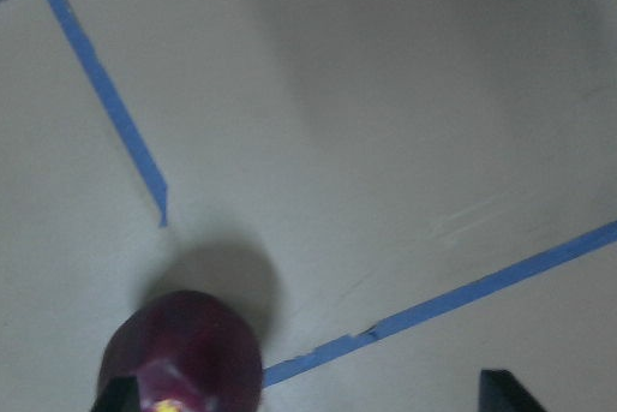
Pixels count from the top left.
finger-to-red apple seen at (191, 352) gap	8.6 centimetres
